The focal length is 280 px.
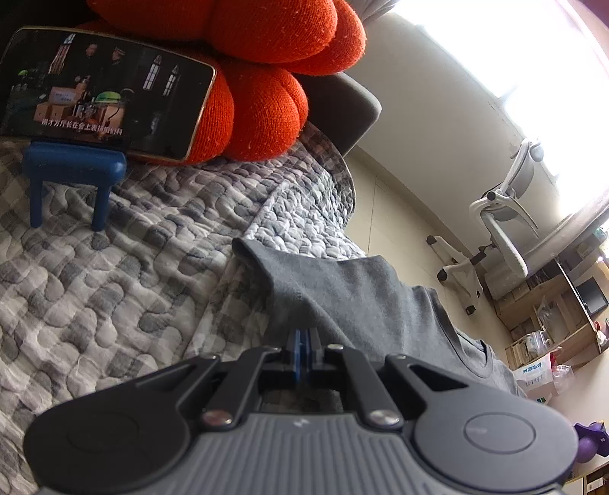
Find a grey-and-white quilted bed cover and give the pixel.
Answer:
(114,286)

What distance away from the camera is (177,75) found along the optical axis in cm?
14.8

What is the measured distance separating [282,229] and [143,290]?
0.484ft

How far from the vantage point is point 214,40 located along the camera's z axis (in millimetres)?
190

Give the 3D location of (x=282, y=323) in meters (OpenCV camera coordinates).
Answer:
(-0.010, 0.034, 0.179)

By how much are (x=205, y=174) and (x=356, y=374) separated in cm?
24.0

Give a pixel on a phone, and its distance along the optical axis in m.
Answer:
(103,91), 0.122 m

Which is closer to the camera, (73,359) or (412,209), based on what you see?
(73,359)

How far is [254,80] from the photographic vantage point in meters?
0.253

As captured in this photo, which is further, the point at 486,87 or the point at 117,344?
the point at 486,87

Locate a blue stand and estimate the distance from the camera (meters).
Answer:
(72, 168), 0.124 meters

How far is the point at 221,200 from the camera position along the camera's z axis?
252mm

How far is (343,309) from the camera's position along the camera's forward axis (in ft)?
0.761

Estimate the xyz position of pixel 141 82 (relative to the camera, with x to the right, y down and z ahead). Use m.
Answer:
(-0.103, -0.121, 0.136)

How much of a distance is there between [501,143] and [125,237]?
224.8cm

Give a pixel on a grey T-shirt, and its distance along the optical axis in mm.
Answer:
(362, 297), 257 mm

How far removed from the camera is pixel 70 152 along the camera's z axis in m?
0.121

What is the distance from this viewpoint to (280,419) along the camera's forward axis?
2.46 inches

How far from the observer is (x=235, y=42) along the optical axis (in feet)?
0.615

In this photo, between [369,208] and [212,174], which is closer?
[212,174]

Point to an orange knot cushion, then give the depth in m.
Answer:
(259, 114), 0.257 m

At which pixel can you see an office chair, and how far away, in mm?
(503, 243), 1308 mm

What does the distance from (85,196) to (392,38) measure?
2.003m
